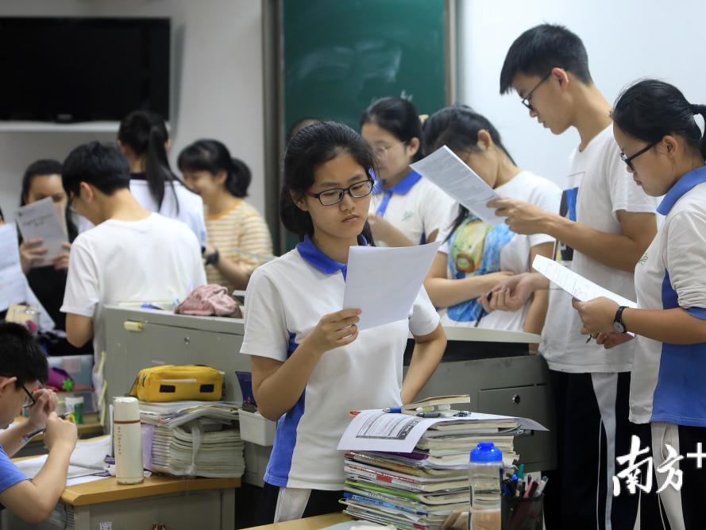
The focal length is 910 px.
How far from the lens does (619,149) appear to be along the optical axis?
7.78 ft

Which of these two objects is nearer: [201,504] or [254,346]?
[254,346]

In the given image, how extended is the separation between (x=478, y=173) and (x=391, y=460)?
1.33 meters

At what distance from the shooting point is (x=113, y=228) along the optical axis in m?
3.28

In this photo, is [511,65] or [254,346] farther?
[511,65]

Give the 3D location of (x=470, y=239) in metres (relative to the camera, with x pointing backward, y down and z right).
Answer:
(-2.88, -0.08, 0.37)

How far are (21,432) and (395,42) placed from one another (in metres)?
2.93

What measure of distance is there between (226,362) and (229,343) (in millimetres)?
65

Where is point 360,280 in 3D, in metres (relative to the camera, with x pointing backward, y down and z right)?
(-1.68, 0.03, 0.01)

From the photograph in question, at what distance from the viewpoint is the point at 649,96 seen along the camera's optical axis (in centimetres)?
210

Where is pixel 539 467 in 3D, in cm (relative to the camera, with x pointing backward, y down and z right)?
(-262, 58, 54)

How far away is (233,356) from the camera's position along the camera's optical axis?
267cm

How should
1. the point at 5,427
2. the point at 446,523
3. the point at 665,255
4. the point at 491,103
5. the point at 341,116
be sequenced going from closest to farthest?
the point at 446,523, the point at 665,255, the point at 5,427, the point at 491,103, the point at 341,116

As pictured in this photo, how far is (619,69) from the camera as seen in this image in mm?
3492

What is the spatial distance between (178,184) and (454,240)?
1.68 meters

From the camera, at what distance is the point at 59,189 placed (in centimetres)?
458

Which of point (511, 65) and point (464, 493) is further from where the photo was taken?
point (511, 65)

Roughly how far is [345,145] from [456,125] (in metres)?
1.08

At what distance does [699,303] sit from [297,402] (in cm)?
87

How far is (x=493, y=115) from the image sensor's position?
4263mm

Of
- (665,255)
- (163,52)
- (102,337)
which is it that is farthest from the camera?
(163,52)

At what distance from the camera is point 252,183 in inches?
241

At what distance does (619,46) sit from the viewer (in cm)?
350
